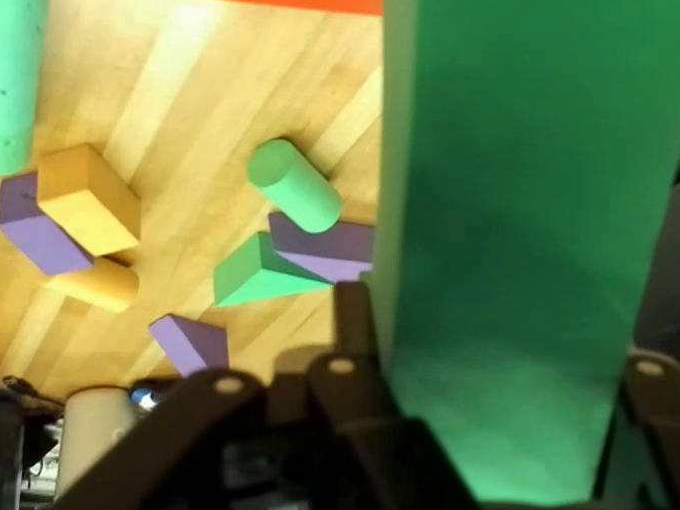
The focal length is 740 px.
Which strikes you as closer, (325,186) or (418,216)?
(418,216)

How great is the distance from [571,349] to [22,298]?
2.001 ft

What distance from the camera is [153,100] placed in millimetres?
453

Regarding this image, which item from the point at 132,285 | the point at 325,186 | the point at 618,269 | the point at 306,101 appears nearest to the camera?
the point at 618,269

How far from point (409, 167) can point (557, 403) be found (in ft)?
0.176

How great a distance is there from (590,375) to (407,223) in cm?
4.5

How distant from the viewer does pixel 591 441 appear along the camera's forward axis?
0.447 feet

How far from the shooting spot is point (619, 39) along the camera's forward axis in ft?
0.332

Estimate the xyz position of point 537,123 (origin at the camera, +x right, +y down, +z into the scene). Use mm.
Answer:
(28, -19, 107)

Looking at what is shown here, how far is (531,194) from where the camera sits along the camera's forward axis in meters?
0.112

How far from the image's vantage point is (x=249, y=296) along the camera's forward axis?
2.030 feet

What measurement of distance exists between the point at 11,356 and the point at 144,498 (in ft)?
2.358

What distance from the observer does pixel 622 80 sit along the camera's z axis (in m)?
0.104

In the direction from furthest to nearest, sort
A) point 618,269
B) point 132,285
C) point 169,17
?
point 132,285 → point 169,17 → point 618,269

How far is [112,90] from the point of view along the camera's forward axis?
1.448 feet

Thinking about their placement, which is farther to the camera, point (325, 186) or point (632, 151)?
point (325, 186)

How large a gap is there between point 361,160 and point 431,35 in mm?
434

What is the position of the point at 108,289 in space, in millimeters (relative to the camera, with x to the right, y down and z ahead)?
(-186, 27, 587)

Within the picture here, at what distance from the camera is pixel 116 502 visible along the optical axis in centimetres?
9.3

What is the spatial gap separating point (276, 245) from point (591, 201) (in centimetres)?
45.8

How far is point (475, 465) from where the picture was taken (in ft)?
0.456

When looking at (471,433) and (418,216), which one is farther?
(471,433)

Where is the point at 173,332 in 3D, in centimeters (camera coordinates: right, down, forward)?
(-16.3, 7.5, 71.6)
